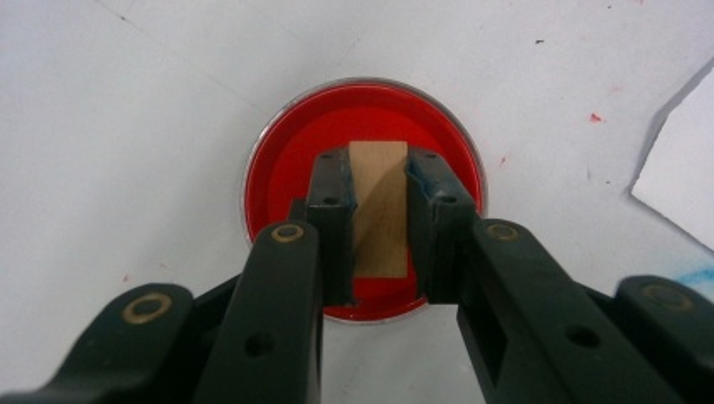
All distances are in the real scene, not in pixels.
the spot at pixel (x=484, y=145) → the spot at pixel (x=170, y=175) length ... 4.5 in
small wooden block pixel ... (x=379, y=209)
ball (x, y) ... not visible
